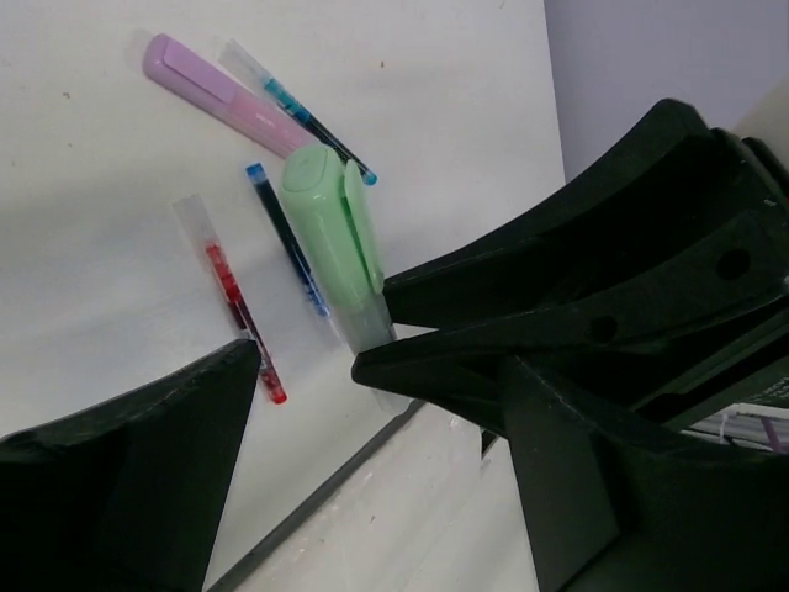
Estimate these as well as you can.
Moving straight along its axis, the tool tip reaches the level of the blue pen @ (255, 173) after 167 mm.
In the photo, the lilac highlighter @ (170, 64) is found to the left of the gripper.
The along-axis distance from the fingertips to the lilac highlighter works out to 166 mm.
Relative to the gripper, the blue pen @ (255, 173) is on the left.
